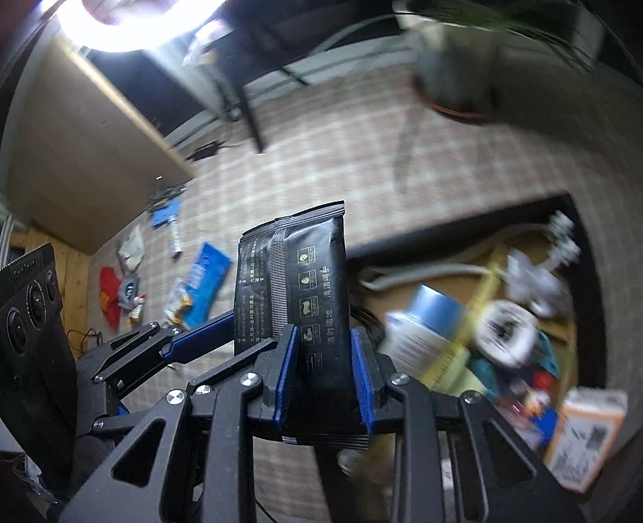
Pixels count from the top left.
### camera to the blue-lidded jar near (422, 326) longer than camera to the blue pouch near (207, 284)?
Nope

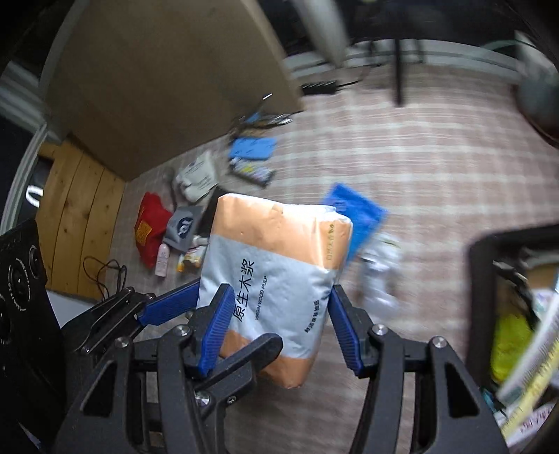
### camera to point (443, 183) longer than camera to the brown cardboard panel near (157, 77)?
Nope

